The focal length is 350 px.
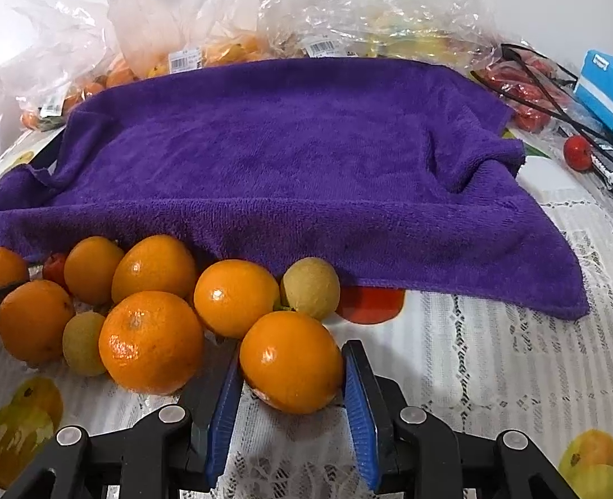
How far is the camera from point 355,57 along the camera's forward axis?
26.5 cm

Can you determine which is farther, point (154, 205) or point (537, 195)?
point (537, 195)

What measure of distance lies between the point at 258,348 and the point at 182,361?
0.101ft

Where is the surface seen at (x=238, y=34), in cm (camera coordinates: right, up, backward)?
(-7.3, 24.0, -32.7)

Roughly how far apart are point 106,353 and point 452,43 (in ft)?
1.006

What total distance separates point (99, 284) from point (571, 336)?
0.715 ft

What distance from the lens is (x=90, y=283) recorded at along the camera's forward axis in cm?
13.8

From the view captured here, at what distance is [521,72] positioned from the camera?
0.245m

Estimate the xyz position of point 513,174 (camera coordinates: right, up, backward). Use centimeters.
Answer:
(10.6, 3.9, -15.2)

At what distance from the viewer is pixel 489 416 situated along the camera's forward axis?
0.104 m

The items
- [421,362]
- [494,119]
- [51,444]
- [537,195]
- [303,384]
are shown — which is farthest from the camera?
[494,119]

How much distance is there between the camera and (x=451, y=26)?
21.8 cm

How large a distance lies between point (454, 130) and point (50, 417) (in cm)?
26.3

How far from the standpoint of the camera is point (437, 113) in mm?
221

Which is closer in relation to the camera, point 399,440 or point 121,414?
point 399,440

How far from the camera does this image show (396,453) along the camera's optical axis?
0.221 feet

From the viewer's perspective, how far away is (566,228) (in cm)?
16.2

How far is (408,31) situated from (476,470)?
0.301m

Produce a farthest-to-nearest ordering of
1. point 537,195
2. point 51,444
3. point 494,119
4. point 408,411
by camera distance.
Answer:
point 494,119, point 537,195, point 408,411, point 51,444

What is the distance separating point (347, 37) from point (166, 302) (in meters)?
0.271

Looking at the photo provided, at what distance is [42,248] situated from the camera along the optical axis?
0.550ft

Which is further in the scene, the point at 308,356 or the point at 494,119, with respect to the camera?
the point at 494,119

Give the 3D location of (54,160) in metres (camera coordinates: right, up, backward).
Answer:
(-0.221, 0.082, -0.239)
